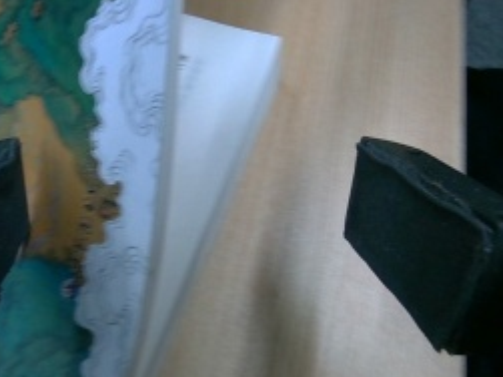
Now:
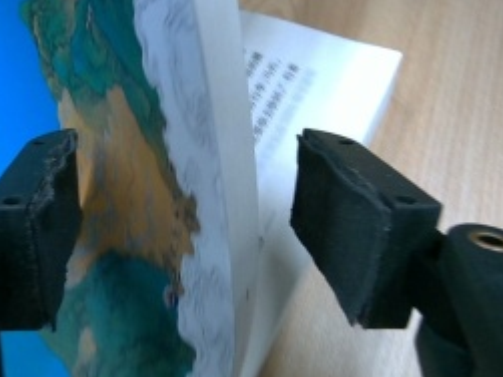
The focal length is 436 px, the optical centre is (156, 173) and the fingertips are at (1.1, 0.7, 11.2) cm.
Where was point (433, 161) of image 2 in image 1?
[319, 138]
